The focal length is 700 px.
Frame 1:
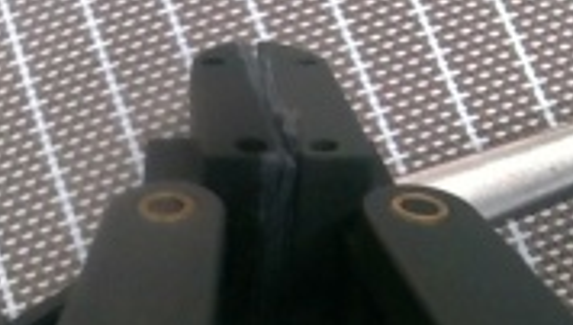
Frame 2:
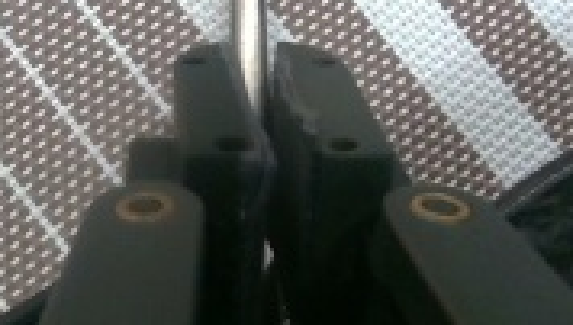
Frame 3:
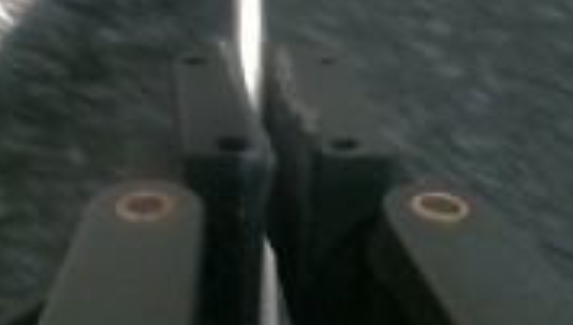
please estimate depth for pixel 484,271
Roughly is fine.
70 mm
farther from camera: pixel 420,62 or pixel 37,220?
pixel 420,62
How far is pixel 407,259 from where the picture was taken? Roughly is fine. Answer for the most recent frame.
73 mm
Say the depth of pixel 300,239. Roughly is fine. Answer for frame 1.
83 mm
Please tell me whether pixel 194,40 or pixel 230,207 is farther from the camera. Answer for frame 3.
pixel 194,40
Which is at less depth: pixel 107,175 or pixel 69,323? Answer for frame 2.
pixel 69,323
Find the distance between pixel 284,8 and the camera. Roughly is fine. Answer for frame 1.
111 mm
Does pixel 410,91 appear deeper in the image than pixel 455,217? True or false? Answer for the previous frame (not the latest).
true
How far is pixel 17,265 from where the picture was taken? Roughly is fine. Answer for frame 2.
100 mm
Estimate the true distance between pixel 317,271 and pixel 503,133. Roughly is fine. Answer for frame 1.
43 mm
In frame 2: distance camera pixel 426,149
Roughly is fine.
113 mm
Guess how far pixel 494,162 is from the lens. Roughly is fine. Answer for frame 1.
109 mm
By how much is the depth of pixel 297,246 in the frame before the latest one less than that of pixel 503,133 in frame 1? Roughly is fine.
28 mm
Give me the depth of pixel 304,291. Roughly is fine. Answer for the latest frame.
87 mm
